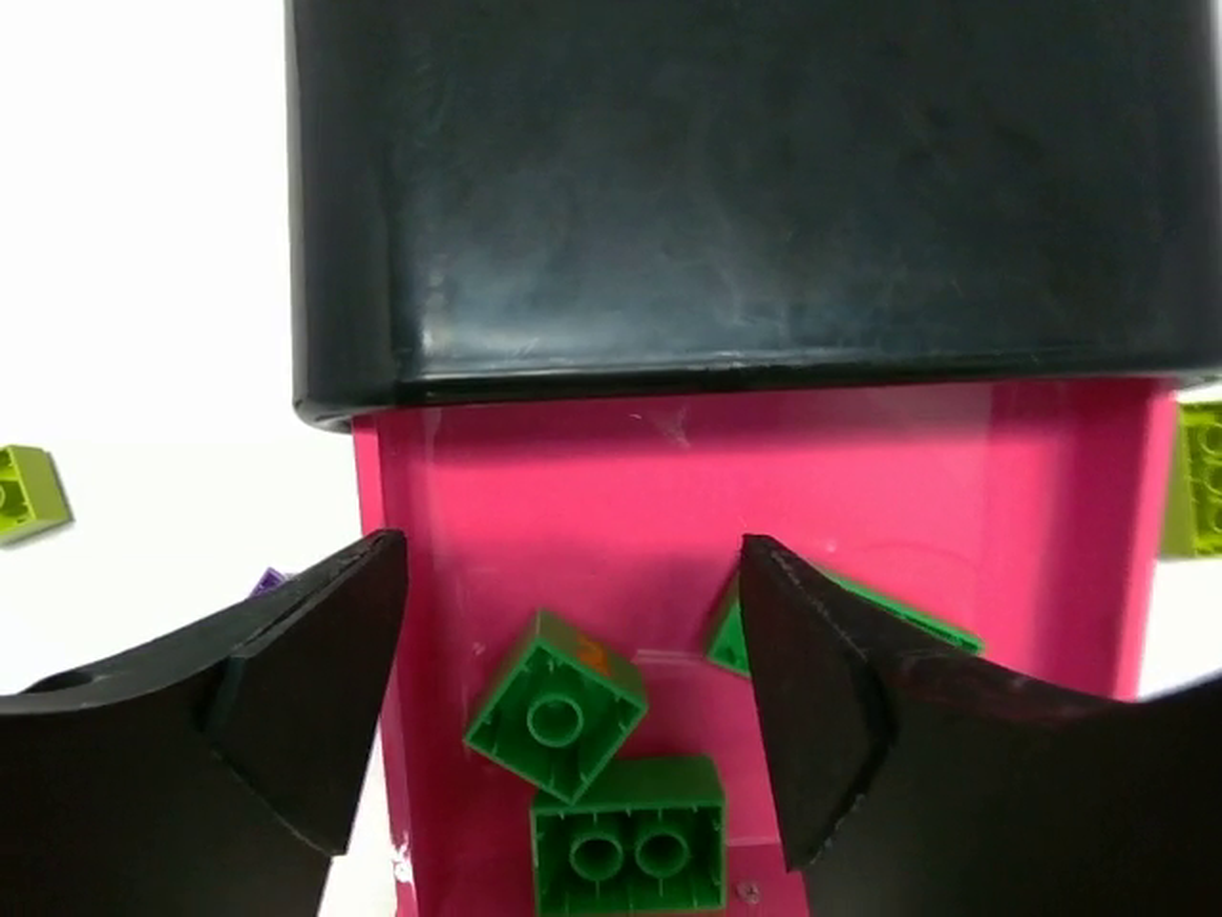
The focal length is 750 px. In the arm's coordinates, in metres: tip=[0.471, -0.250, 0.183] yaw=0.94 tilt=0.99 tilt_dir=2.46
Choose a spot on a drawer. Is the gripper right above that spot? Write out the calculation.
Drawer: pixel (499, 518)
Spot straight below the gripper: (564, 549)
Error right in the image ≈ -0.017 m
Error up in the image ≈ 0.008 m
Image right, in the arm's axes = (cos(yaw), sin(yaw)) = (cos(0.94), sin(0.94)) = (0.590, 0.808)
Image up, in the arm's axes = (-sin(yaw), cos(yaw)) = (-0.808, 0.590)
Move = error right · image right + error up · image up = -0.017 · (0.590, 0.808) + 0.008 · (-0.808, 0.590) = (-0.016, -0.009) m
New position = tip + move = (0.471, -0.250) + (-0.016, -0.009) = (0.455, -0.259) m
Length of the move = √((-0.016)² + (-0.009)²) = 0.018 m
Lined up (within 0.02 m)? 0.018 < 0.02, so yes
